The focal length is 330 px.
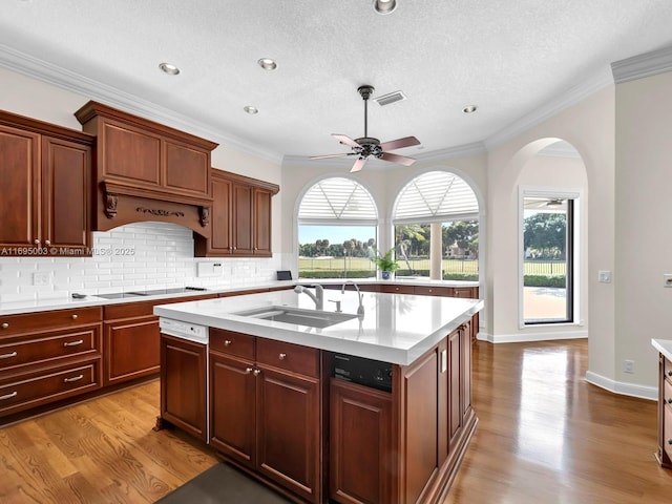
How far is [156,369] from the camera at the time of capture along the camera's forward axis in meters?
3.43

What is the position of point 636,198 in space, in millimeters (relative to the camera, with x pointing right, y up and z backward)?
(2801, 494, -3062)

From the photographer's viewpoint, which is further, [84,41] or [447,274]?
[447,274]

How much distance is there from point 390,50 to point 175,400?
10.6ft

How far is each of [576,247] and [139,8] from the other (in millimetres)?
6310

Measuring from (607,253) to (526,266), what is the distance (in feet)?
6.85

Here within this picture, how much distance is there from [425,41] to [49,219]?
3.53 meters

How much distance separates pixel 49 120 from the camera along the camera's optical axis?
10.2 ft

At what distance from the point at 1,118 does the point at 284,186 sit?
3.72 meters

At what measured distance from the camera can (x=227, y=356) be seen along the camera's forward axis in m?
1.98

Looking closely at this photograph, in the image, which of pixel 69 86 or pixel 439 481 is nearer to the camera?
pixel 439 481

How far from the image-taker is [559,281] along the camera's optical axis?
5.47 meters

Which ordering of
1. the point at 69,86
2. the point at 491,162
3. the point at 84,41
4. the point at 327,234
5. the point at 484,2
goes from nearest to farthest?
the point at 484,2 < the point at 84,41 < the point at 69,86 < the point at 491,162 < the point at 327,234

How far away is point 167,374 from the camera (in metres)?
2.36

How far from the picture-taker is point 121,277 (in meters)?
3.64

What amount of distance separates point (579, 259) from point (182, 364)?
5881mm

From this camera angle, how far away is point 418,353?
4.58 ft

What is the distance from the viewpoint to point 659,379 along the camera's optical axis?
6.70ft

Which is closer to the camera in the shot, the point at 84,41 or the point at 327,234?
the point at 84,41

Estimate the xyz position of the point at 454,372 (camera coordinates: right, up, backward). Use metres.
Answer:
(0.74, -0.75, -2.05)

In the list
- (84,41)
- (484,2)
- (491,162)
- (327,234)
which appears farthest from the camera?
(327,234)

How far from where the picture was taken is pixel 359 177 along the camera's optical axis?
615cm

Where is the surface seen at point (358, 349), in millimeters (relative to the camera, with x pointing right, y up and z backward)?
(97, -419, -1419)
